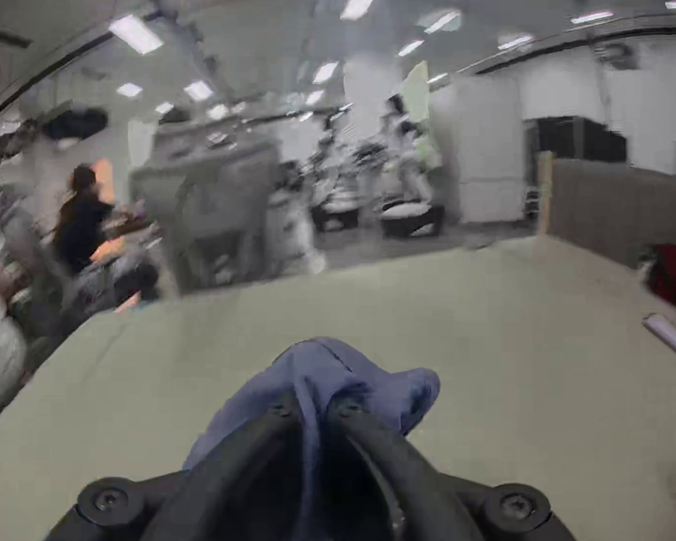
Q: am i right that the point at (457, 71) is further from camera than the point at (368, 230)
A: Yes
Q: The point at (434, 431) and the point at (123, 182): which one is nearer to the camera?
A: The point at (434, 431)
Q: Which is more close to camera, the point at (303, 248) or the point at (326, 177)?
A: The point at (303, 248)
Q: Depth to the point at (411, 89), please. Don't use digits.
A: Eleven feet
